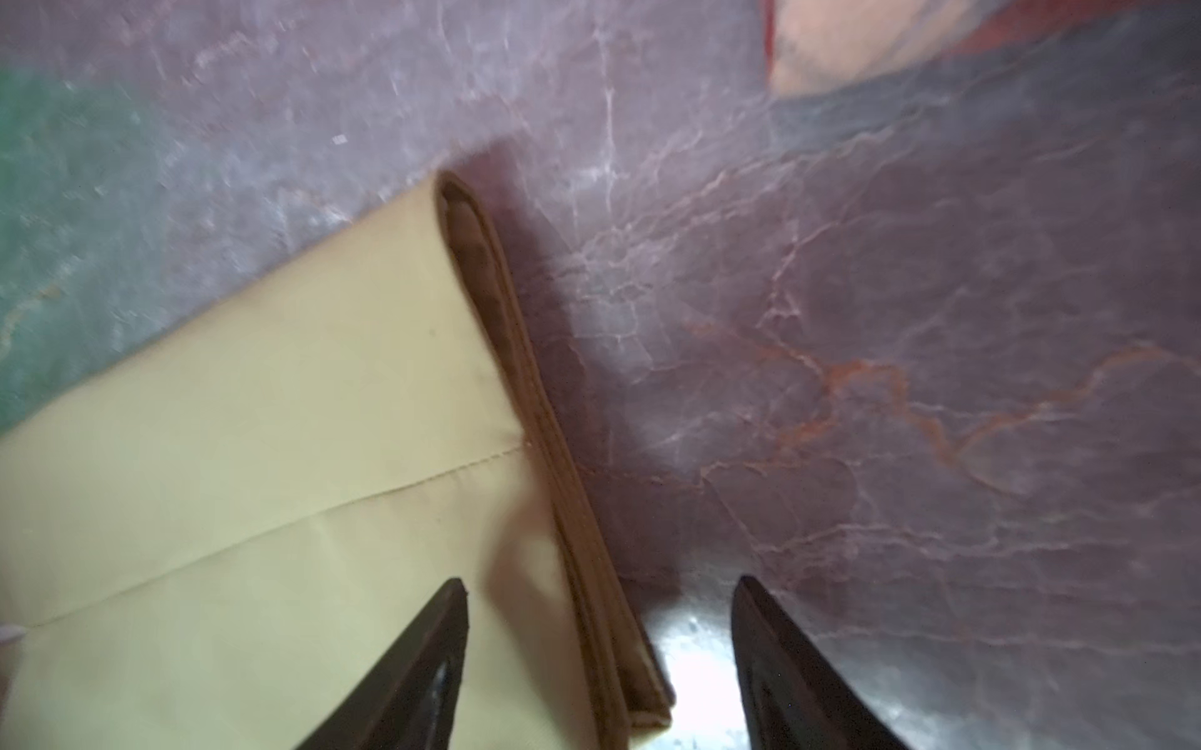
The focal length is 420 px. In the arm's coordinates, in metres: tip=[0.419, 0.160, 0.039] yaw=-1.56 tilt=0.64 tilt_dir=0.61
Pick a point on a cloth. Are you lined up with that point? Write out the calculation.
Cloth: at (319, 457)
Going straight down, the gripper lands at: (623, 562)
Offset right in the image ≈ -0.080 m
Offset up in the image ≈ 0.028 m
Image right, in the arm's axes = (cos(yaw), sin(yaw)) = (cos(-1.56), sin(-1.56)) = (0.011, -1.000)
Image up, in the arm's axes = (-sin(yaw), cos(yaw)) = (1.000, 0.011)
Move = offset right × image right + offset up × image up = -0.080 × (0.011, -1.000) + 0.028 × (1.000, 0.011) = (0.027, 0.080) m
Target = tip + move = (0.419, 0.160) + (0.027, 0.080) = (0.446, 0.240) m
Distance to move = √(0.027² + 0.080²) = 0.084 m
Lined up (within 0.02 m)? 0.084 ≥ 0.02, so no
